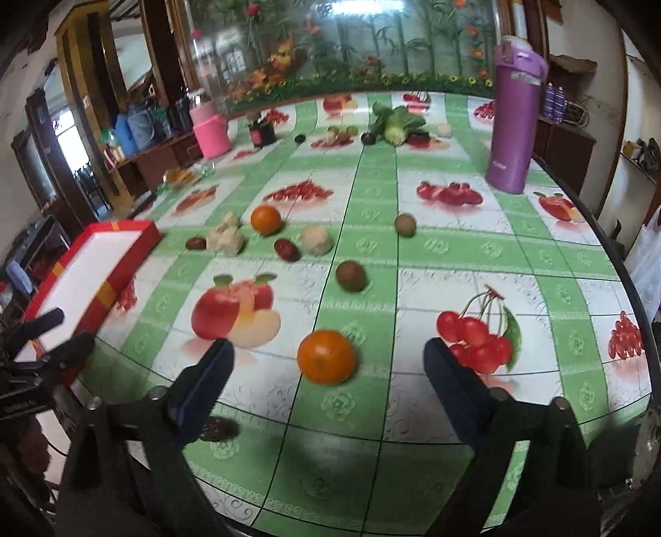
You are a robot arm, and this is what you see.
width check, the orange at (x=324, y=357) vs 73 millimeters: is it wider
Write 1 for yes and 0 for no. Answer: 0
